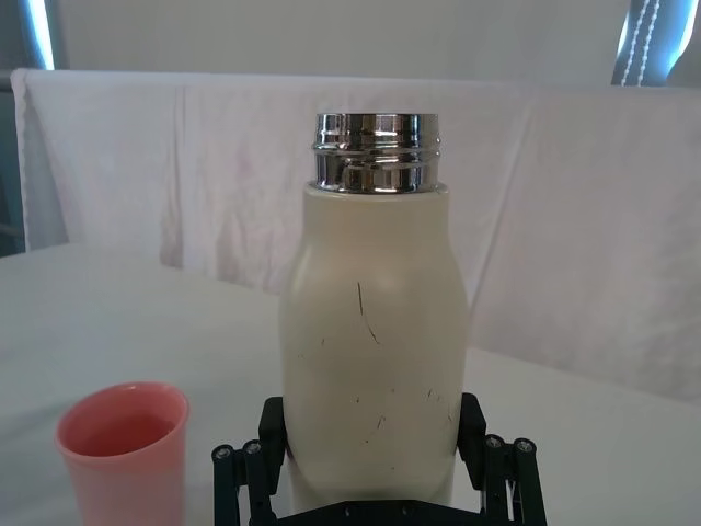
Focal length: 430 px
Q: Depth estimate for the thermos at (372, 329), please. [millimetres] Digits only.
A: 127
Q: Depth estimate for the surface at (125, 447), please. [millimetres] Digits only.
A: 266
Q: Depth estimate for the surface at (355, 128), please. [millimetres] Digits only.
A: 118
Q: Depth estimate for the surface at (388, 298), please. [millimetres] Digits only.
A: 124
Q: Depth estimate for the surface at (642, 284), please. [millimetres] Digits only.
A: 484
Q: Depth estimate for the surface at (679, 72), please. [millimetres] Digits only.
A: 595
